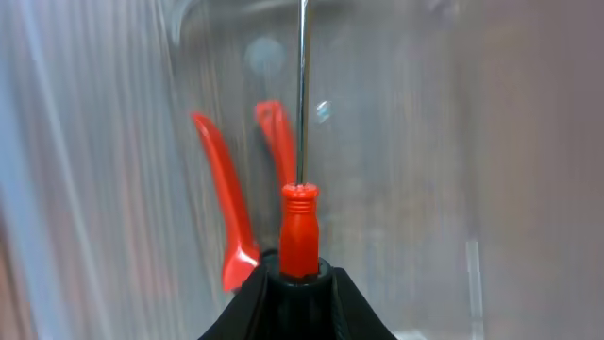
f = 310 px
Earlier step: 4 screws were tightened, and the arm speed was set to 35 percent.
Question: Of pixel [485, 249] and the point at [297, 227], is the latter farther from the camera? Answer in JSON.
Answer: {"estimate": false}

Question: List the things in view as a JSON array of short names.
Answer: ["black gripper", "red-ended tool with a thin metal shaft", "red elongated object on the left", "red elongated object behind the shaft", "clear or grey container"]

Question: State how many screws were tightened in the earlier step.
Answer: 4 screws

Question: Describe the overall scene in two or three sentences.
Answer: The gripper is at the bottom of the view, with a red piece and a thin metal shaft pointing upward from it. Behind it, two red objects lie in what looks like a clear or grey container. The background is blurry, with grey and brownish tones.

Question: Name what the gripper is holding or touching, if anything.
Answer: a red-ended tool with a thin metal shaft

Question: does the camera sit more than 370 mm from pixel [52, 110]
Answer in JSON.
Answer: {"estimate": false}

